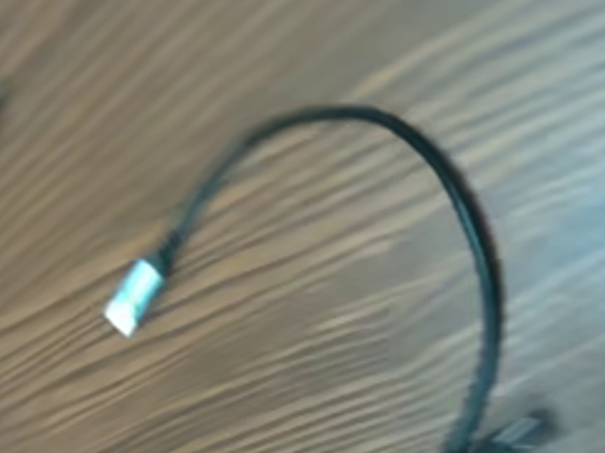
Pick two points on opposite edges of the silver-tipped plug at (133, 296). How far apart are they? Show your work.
Actual span ≈ 3.1 cm
Opposite edges: (115, 327), (154, 263)
Span in pixels = √((154 − 115)² + (327 − 263)²) = 75 px
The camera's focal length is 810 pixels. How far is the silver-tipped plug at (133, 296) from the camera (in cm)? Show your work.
Depth = focal length × actual span ÷ span in pixels = 810 × 3.1 ÷ 75 = 33.5 cm
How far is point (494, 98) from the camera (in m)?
0.252
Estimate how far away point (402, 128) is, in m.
0.266
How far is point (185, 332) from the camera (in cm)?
30.5
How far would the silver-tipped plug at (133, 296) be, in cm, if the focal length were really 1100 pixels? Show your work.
Depth = focal length × actual span ÷ span in pixels = 1100 × 3.1 ÷ 75 = 45.5 cm
